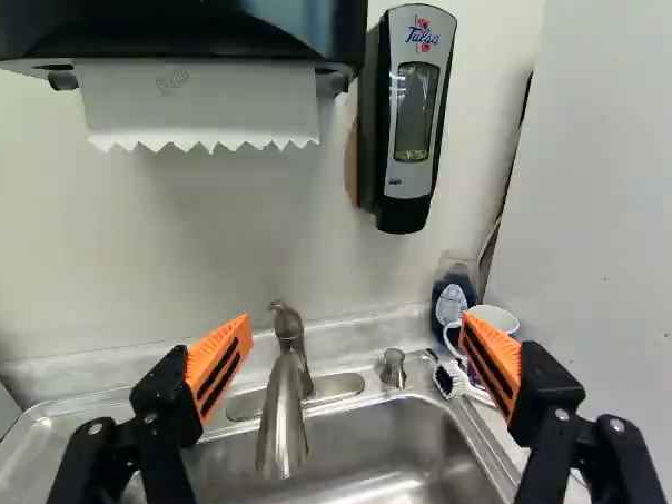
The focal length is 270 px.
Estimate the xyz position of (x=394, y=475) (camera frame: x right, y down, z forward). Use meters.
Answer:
(0.118, 0.454, 0.514)

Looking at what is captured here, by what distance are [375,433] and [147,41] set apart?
62.3cm

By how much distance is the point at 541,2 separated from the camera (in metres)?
0.39

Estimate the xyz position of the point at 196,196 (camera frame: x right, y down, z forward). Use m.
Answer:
(-0.222, -0.088, 0.441)

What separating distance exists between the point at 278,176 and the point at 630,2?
1.607ft

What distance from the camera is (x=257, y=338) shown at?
0.54 metres

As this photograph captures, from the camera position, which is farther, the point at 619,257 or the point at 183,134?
the point at 619,257

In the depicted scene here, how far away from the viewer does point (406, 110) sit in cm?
35.4

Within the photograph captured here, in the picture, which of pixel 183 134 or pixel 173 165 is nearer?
pixel 183 134

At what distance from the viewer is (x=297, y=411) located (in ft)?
0.92

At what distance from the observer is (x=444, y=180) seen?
49.5 cm

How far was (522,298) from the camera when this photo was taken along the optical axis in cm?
45.1

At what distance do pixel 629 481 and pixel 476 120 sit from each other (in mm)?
518

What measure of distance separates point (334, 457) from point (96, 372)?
0.47 m

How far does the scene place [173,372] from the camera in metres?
0.12

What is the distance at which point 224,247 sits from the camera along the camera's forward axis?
0.48 metres

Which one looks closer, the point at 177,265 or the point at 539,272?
the point at 539,272

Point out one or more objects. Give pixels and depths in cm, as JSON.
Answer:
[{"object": "soap dispenser", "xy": [415, 115], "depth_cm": 35.7}, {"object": "brush", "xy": [460, 385], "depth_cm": 45.9}, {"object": "faucet", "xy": [285, 416], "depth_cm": 26.6}, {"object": "paper towel holder", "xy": [199, 19], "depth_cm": 19.6}]
